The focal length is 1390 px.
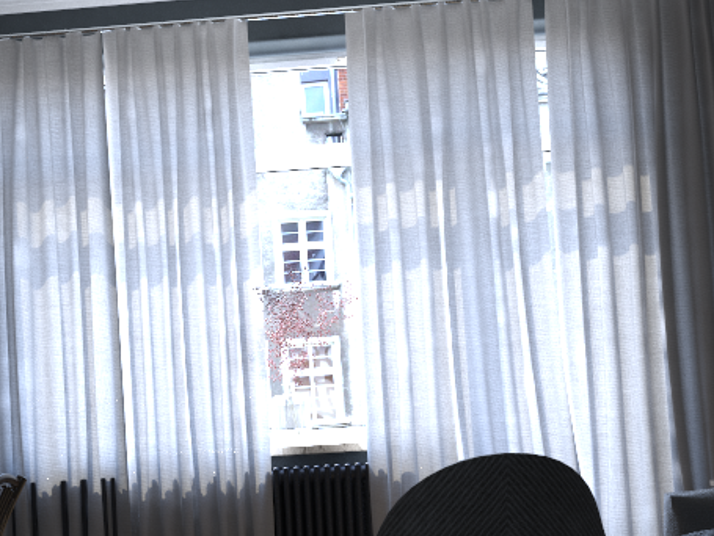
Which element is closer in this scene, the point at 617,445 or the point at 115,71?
the point at 617,445

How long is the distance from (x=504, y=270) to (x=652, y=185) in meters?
0.75

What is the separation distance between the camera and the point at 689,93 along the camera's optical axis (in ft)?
20.1

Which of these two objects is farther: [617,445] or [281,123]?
[281,123]

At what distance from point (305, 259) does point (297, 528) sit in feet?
4.29

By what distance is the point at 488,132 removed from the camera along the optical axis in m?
6.23

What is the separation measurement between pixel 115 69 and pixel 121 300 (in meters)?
1.05

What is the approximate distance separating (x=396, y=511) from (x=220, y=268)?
145 inches

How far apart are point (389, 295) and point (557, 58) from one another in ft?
4.23

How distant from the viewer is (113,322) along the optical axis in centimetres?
630

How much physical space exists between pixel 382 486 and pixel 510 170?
1520mm

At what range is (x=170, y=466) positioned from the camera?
6.20m

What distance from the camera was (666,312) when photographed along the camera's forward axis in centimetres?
603

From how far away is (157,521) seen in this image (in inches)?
244

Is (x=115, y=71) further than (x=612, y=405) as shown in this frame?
Yes

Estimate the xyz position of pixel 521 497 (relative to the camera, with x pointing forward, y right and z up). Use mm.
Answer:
(2646, 317, -442)

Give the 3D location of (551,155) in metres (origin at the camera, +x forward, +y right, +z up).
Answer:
(6.22, 0.86, 0.49)

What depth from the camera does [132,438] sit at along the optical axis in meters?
6.24

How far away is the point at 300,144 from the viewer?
6723mm

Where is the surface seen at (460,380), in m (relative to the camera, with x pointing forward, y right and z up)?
(6.08, 0.45, -0.49)

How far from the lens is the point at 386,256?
6.18 metres
